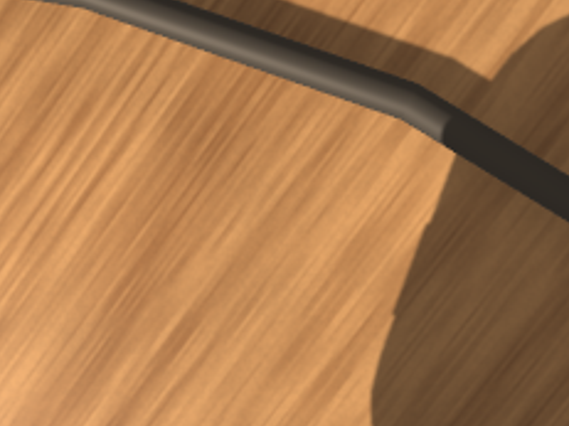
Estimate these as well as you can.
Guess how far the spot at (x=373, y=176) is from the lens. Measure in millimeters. Around 157 millimetres
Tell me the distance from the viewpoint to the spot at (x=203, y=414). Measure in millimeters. Around 164 millimetres
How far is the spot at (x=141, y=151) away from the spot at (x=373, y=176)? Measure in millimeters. Around 32 millimetres
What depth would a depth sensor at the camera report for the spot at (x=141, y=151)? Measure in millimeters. Around 161 millimetres
